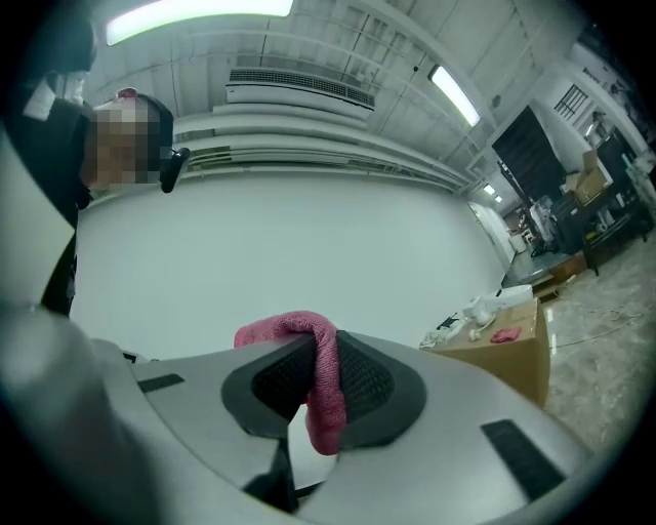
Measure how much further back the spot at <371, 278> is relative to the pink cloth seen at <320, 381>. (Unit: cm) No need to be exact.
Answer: 105
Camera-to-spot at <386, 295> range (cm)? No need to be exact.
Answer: 112
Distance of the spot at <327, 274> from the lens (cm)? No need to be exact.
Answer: 105
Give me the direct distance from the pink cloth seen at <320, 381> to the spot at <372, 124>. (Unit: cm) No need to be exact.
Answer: 216
